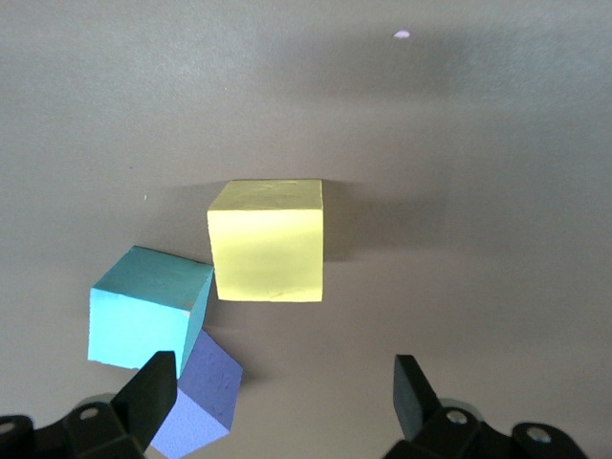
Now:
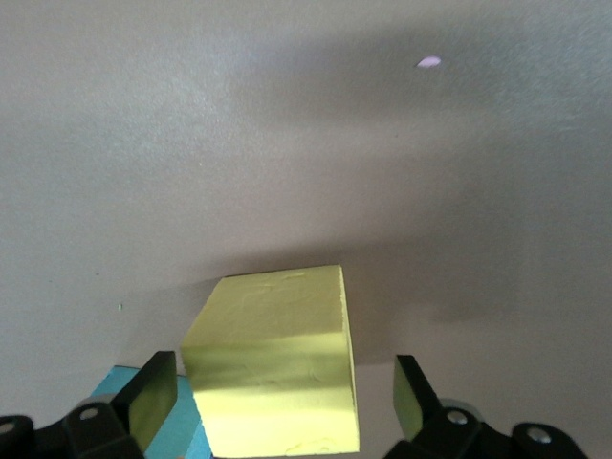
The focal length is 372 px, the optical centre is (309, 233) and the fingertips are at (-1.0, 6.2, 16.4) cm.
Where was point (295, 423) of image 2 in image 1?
[281, 275]
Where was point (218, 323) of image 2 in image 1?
[233, 201]
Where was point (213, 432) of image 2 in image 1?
[221, 278]
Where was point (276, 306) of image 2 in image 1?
[274, 196]
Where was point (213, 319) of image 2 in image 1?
[229, 199]
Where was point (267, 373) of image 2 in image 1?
[267, 235]
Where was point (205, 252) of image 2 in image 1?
[219, 160]
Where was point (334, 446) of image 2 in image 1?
[304, 295]
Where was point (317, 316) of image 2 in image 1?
[305, 201]
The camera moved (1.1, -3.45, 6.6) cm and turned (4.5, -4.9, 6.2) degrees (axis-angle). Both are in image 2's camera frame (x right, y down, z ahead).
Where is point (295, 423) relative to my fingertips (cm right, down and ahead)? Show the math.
Match in image 1: (281, 275)
Lens distortion: small
Corrected for the turn = (281, 275) rotated by (-4.5, 4.9, -6.2) degrees = (319, 306)
Shift in y = 306 - 423 = -117 px
Pixels from centre = 306 - 233 = 73 px
Depth = (focal length * move down - pixels from centre * move ahead) / shift = (372 * (-3.45) - 73 * 6.6) / (-117) = (-1283.4 - 481.8) / (-117) = -1765.2 / (-117) = 15.1 cm
Right of the camera = (x - centre x) * depth / focal length = (295 - 309) * 15.1 / 372 = -0.6 cm
Down from the camera = (y - centre y) * depth / focal length = (423 - 233) * 15.1 / 372 = 7.7 cm
Offset = (right, down, depth) - fingertips = (-0.6, 7.7, 15.1) - (-1.0, 6.2, 16.4) = (0.4, 1.5, -1.3) cm
If I closed now, would that point be between the fingertips? maybe
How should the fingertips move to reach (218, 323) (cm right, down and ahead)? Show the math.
Match in image 1: (233, 201)
Lens distortion: small
Corrected for the turn = (233, 201) rotated by (-4.5, 4.9, -6.2) degrees = (264, 237)
Shift in y = 237 - 323 = -86 px
Pixels from centre = 237 - 233 = 4 px
Depth = (focal length * move down - pixels from centre * move ahead) / shift = (372 * (-3.45) - 4 * 6.6) / (-86) = (-1283.4 - 26.4) / (-86) = -1309.8 / (-86) = 15.2 cm
Right of the camera = (x - centre x) * depth / focal length = (218 - 309) * 15.2 / 372 = -3.7 cm
Down from the camera = (y - centre y) * depth / focal length = (323 - 233) * 15.2 / 372 = 3.7 cm
Offset = (right, down, depth) - fingertips = (-3.7, 3.7, 15.2) - (-1.0, 6.2, 16.4) = (-2.7, -2.5, -1.2) cm
If I closed now, would that point be between the fingertips? no
